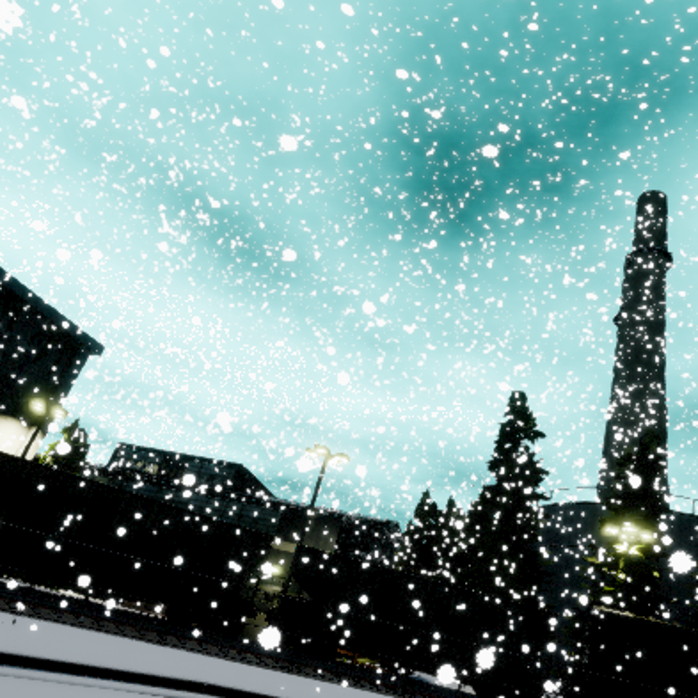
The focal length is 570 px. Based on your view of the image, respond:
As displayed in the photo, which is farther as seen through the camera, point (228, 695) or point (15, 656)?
point (228, 695)

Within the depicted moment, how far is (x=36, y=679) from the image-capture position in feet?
29.8

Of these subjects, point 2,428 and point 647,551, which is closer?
point 647,551

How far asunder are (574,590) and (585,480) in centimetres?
2912

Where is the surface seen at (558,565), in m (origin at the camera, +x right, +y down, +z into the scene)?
(14.82, 15.30, 37.48)

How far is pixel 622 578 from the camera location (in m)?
27.6

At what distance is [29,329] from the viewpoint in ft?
130

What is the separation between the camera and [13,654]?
30.6 feet

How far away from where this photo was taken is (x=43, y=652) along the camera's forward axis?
966cm

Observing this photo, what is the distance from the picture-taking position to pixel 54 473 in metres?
22.5

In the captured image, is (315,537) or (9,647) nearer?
(9,647)

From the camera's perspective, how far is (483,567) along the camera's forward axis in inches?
1425

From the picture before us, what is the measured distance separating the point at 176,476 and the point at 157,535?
20282 millimetres

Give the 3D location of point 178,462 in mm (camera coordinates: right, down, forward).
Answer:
(-12008, 8568, 43308)

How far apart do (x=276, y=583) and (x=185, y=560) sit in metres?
11.9

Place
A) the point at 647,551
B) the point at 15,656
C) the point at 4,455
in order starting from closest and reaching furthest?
1. the point at 15,656
2. the point at 4,455
3. the point at 647,551

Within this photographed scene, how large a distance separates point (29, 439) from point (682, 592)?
42822 millimetres

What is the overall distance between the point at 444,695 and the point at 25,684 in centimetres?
1559

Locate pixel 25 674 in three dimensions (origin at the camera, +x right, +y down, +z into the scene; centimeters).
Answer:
(-470, 488, 898)

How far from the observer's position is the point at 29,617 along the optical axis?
1677 cm

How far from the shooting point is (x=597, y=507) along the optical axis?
122 ft

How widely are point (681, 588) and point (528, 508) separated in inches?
411

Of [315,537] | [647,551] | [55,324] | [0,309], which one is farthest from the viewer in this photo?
[55,324]
